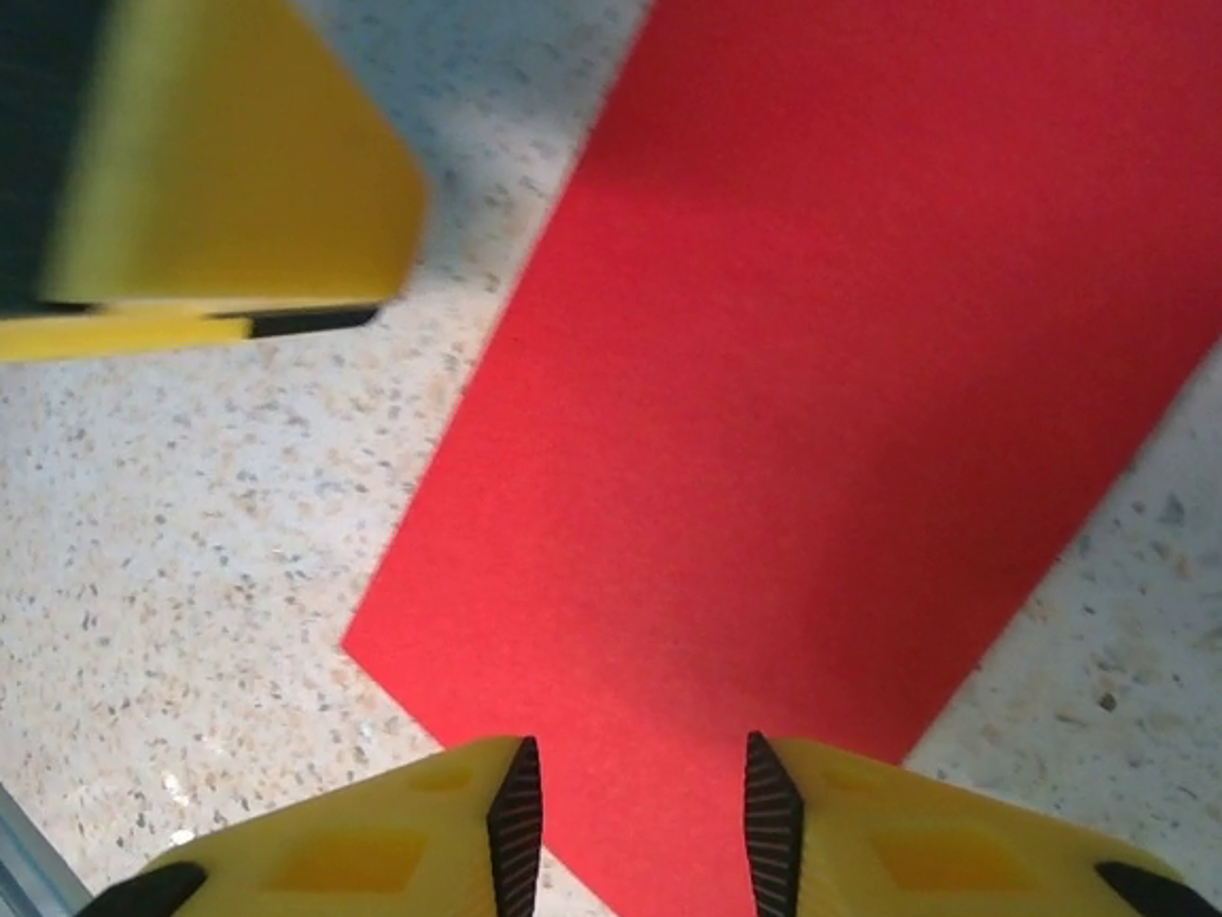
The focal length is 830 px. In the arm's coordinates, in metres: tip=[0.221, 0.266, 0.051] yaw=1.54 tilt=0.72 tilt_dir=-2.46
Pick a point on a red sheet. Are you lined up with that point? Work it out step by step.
Red sheet: pixel (909, 228)
Spot straight below the gripper: (778, 705)
Offset right in the picture ≈ 0.023 m
Offset up in the picture ≈ 0.071 m
Picture right, in the arm's axes = (cos(yaw), sin(yaw)) = (cos(1.54), sin(1.54)) = (0.031, 1.000)
Picture up, in the arm's axes = (-sin(yaw), cos(yaw)) = (-1.000, 0.031)
Move = offset right × picture right + offset up × picture up = 0.023 × (0.031, 1.000) + 0.071 × (-1.000, 0.031) = (-0.070, 0.025) m
Goal = tip + move = (0.221, 0.266) + (-0.070, 0.025) = (0.151, 0.291) m
Distance to move = √((-0.070)² + 0.025²) = 0.074 m
Lined up (within 0.02 m)? 0.074 ≥ 0.02, so no
